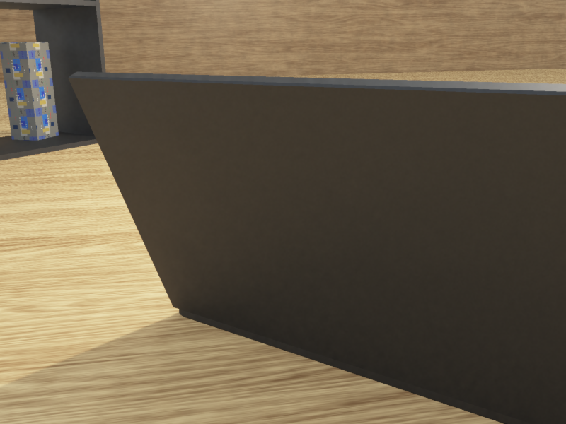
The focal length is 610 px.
Operator: Which one is closer up, the point at [226, 71] or the point at [426, 202]?
(A) the point at [426, 202] (B) the point at [226, 71]
Robot: A
Operator: Report the depth value at the laptop @ [358, 222].
(A) 14.9 centimeters (B) 31.0 centimeters
Robot: B
Operator: Camera distance of the point at [395, 201]?
(A) 50.4 centimeters (B) 16.4 centimeters (C) 88.1 centimeters (D) 28.8 centimeters
Robot: D
Operator: Compute the depth of the point at [377, 73] in camera coordinates.
(A) 212.3 centimeters (B) 389.1 centimeters
Robot: B
Operator: How far apart, point to point, are the laptop @ [358, 222] and the point at [453, 287]?
(A) 3.0 centimeters (B) 5.6 centimeters
Robot: B
Operator: Could you estimate how far the point at [158, 170] is from the camera?
(A) 38.0 centimeters (B) 75.5 centimeters
Robot: A
Operator: Camera distance of the point at [141, 377]?
(A) 121.4 centimeters (B) 39.5 centimeters (C) 22.5 centimeters (D) 69.3 centimeters
Robot: B
Operator: What's the distance between the point at [426, 202] and the point at [158, 170]?
(A) 43.9 centimeters (B) 27.9 centimeters (C) 11.2 centimeters (D) 17.7 centimeters
Robot: D
